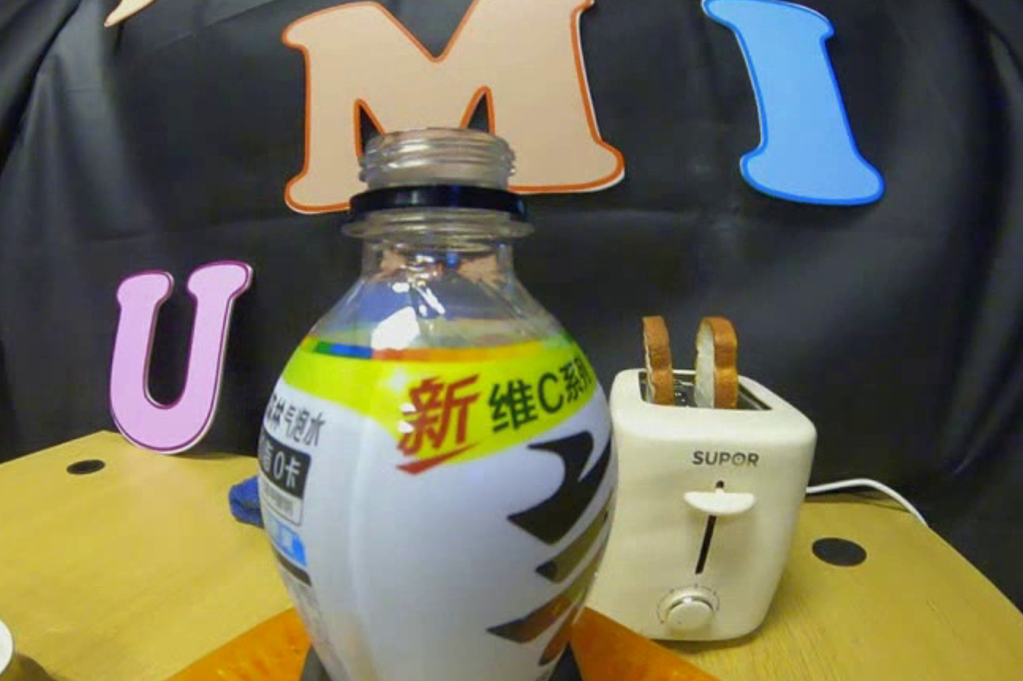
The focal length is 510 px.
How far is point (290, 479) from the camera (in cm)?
6.6
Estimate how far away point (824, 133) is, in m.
0.36
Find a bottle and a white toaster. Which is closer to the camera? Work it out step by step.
Bottle: at (435, 447), depth ≈ 6.1 cm
White toaster: at (709, 460), depth ≈ 21.2 cm
Comparison: 6.1 < 21.2
Closer to the camera: bottle
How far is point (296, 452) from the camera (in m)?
0.07
